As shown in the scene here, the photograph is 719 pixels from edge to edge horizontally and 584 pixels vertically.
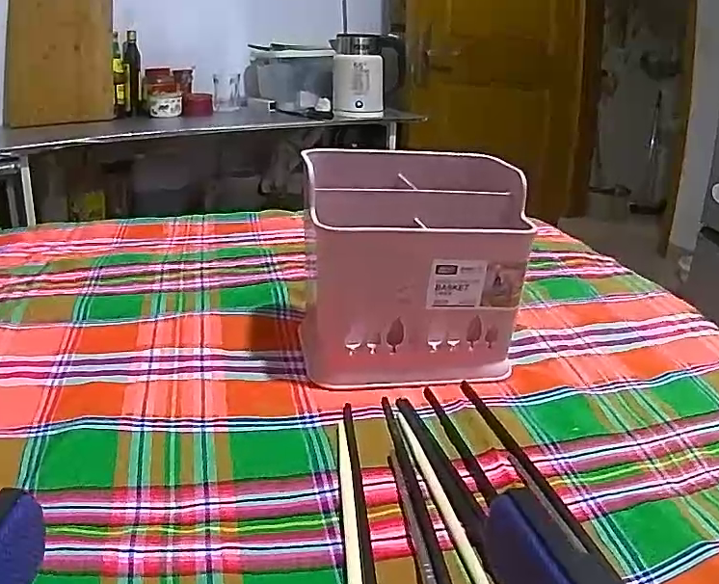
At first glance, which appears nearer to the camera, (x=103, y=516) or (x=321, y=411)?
(x=103, y=516)

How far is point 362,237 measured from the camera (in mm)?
352

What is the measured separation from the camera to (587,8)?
3.162 metres

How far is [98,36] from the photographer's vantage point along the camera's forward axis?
148.6 cm

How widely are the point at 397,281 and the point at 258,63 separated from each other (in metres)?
1.576

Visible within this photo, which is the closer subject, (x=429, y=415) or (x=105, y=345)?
(x=429, y=415)

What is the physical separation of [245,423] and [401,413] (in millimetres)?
98

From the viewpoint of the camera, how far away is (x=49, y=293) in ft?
1.546

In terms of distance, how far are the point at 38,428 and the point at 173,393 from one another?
89 millimetres

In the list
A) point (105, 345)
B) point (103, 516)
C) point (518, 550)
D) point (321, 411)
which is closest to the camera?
point (518, 550)

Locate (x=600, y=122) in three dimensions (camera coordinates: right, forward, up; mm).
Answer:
(1625, 3597, 1119)

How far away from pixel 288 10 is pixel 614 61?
2652 mm

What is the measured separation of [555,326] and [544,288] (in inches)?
2.93

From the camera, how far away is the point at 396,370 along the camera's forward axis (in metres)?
0.397

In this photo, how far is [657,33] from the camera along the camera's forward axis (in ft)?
11.212

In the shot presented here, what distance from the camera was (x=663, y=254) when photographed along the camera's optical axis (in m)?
3.055

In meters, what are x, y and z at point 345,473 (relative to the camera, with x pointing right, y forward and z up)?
(-0.006, 0.305, -0.096)

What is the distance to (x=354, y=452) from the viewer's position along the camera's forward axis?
32.5cm

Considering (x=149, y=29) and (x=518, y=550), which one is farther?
(x=149, y=29)

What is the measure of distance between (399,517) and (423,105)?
66.11 inches

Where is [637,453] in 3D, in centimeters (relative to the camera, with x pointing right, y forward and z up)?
(18.1, 33.9, -9.8)

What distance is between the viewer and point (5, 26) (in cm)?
138.0

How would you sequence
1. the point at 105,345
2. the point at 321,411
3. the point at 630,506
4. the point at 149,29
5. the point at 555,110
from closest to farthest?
the point at 630,506 < the point at 321,411 < the point at 105,345 < the point at 149,29 < the point at 555,110
